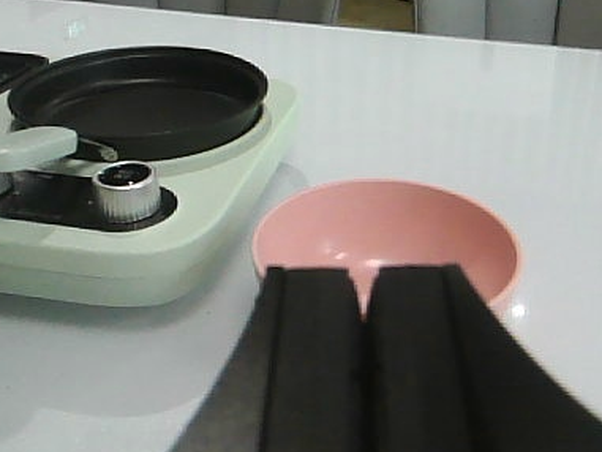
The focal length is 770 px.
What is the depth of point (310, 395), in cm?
8.3
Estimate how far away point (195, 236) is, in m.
0.39
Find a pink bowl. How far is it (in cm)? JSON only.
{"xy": [362, 226], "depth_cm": 43.7}
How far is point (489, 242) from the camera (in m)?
0.41
